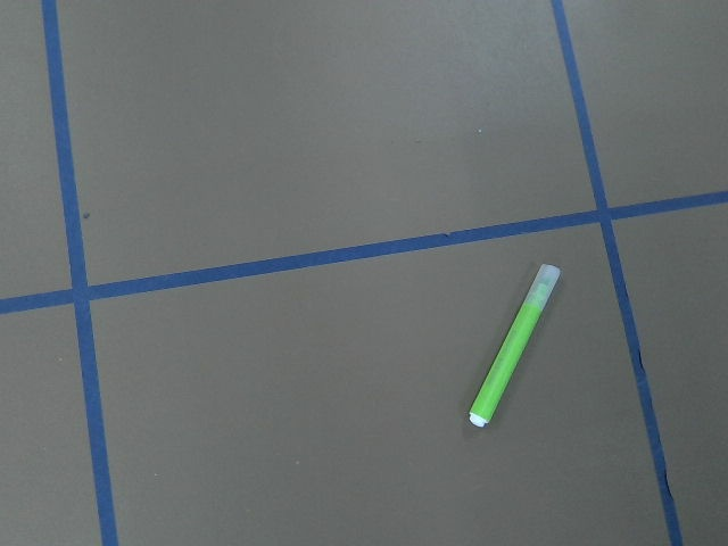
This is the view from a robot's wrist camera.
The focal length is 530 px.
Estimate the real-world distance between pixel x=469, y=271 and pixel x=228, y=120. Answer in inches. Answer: approx. 8.6 inches
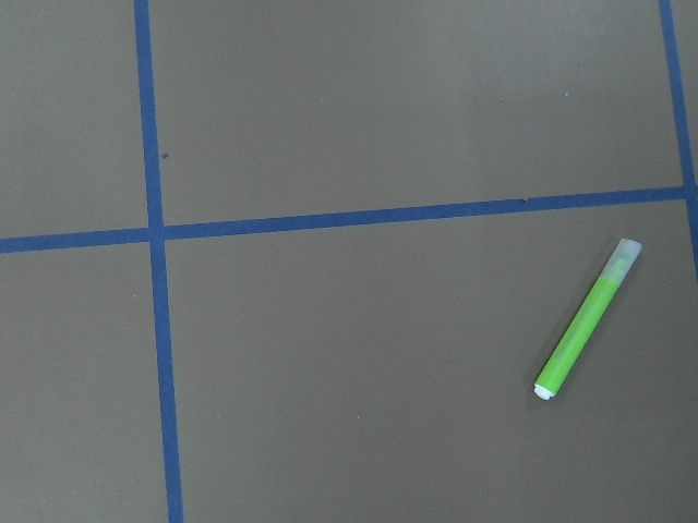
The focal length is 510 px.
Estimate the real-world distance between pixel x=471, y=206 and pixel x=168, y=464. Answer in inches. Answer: approx. 11.2 inches
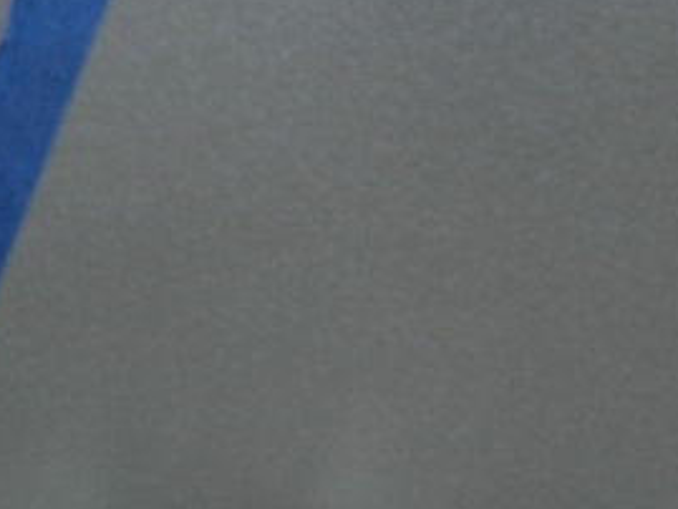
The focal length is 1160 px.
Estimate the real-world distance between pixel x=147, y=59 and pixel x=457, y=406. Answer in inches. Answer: approx. 2.2 inches
